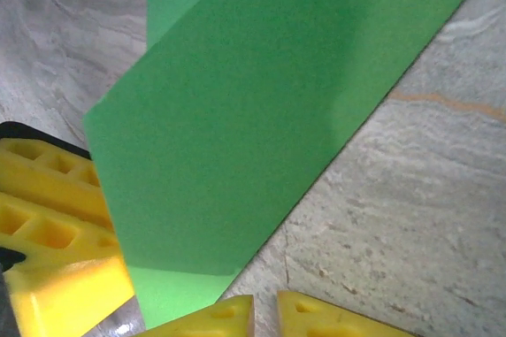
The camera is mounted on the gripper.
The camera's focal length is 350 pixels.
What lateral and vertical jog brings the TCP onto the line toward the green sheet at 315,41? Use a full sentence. To line the gripper up with the green sheet at 315,41, it should move 0.009 meters right and 0.068 meters up.
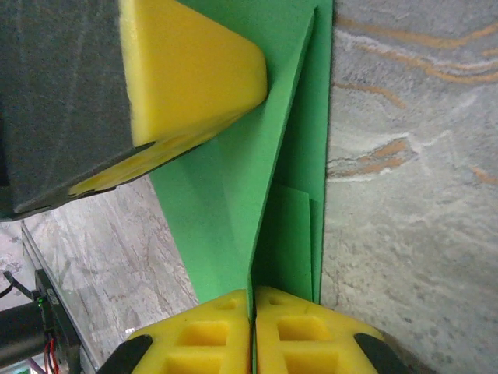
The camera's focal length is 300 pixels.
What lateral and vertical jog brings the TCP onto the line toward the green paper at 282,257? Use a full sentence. To line the gripper up with the green paper at 282,257, it should move 0.009 meters right and 0.015 meters up.
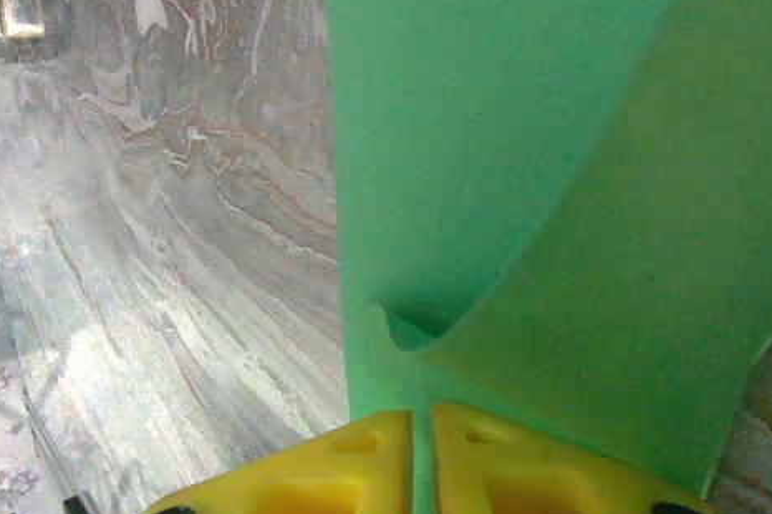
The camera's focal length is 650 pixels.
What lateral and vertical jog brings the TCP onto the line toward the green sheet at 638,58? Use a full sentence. To line the gripper up with the green sheet, it should move 0.020 meters right and 0.057 meters up.
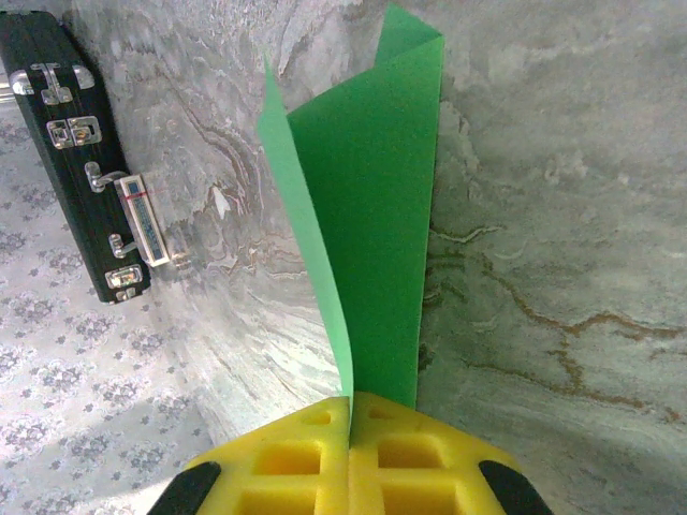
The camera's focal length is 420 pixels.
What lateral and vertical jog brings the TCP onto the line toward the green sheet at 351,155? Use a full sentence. To line the gripper up with the green sheet, it should move 0.001 meters right and 0.051 meters up.
